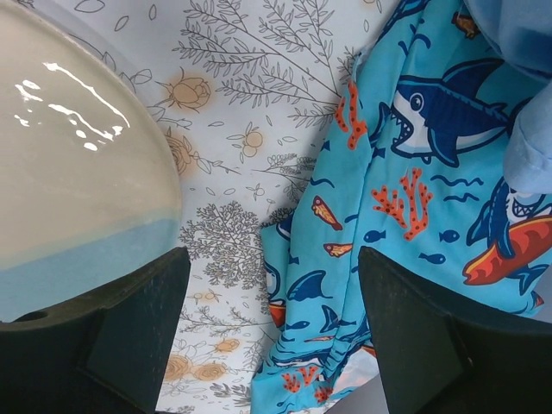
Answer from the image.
How far is the cream plate at 90,187 beyond where the jaws currently end, along the gripper axis, in cm?
5 cm

How far is the cream plate at 90,187 displaced sideways from the gripper fingers, in cm?
10 cm left

